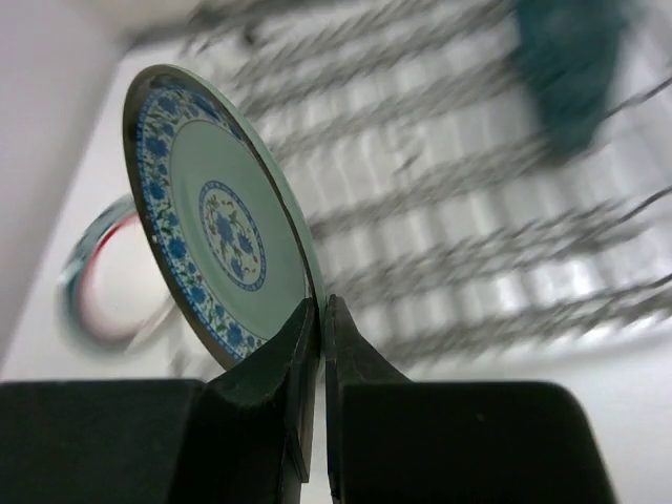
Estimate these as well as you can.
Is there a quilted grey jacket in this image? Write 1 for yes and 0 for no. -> 0
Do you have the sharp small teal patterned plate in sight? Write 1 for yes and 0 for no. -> 1
